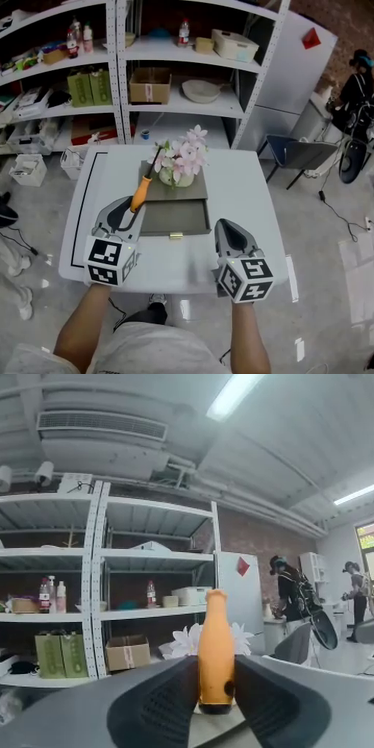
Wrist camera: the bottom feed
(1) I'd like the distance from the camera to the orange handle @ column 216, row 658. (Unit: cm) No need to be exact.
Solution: 10
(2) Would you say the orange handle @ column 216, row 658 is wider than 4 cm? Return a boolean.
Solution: False
